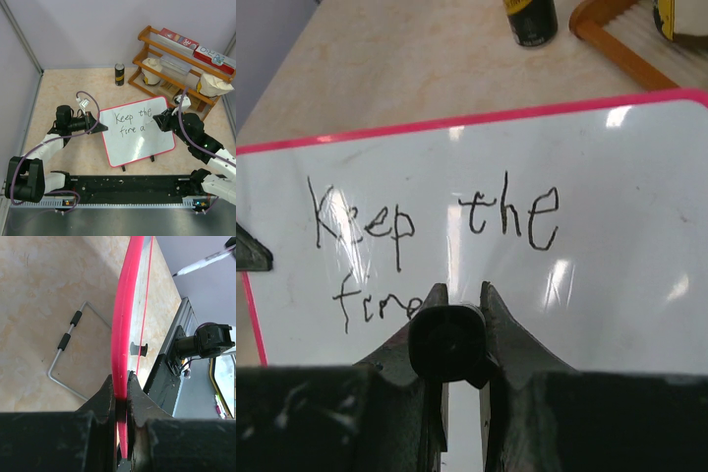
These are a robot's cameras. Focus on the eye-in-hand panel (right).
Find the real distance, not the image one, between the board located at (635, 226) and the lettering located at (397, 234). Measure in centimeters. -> 15.2cm
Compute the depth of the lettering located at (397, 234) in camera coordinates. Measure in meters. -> 0.266m
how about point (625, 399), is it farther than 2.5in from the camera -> no
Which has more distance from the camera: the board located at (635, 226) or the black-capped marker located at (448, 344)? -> the board
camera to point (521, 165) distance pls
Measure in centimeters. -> 22.9cm
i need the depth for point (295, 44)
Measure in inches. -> 29.5in
